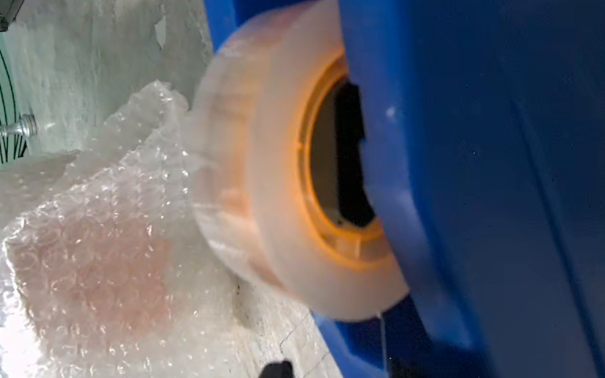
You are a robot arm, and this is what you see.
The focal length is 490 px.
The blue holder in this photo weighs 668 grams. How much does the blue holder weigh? 668 grams
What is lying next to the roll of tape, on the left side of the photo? A piece of bubble wrap is lying to the left of the tape roll.
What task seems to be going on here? Wrapping or packing something
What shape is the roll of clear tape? It is a round ring with a hole in the middle.
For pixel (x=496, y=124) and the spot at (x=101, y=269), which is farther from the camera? The spot at (x=101, y=269).
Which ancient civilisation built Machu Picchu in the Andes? The Inca built Machu Picchu in the fifteenth century.
